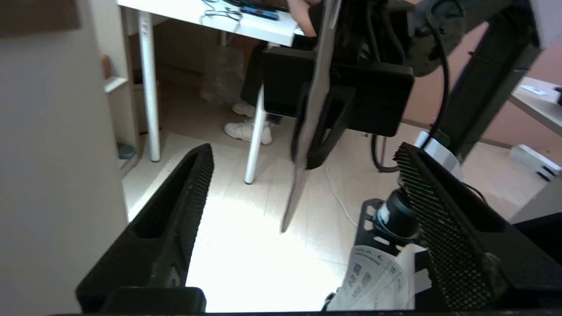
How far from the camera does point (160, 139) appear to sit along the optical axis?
152.4 cm

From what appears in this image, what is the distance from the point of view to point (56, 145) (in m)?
0.307

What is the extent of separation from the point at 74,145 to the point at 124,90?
944mm

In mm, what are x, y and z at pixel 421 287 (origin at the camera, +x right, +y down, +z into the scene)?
(116, 102, 240)

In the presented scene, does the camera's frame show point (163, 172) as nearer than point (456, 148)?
No

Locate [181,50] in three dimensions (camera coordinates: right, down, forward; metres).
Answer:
(-0.769, -0.879, 2.136)

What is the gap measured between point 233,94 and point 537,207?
5.177ft

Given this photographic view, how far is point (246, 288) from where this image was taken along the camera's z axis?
1014 mm

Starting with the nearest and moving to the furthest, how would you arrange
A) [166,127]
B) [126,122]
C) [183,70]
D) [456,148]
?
1. [456,148]
2. [126,122]
3. [166,127]
4. [183,70]

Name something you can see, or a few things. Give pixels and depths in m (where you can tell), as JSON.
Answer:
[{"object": "white table leg", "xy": [146, 79], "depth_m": 1.132}, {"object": "sign", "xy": [308, 145]}]

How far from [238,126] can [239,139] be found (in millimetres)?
77

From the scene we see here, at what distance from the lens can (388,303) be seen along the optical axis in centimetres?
27.1

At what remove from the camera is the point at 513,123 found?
7.510 ft

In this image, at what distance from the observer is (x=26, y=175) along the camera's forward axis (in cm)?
28.9

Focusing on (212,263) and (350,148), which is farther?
(350,148)

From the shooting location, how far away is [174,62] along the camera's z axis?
2.211m

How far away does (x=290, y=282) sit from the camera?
1062 mm

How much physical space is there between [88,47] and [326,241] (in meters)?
1.119
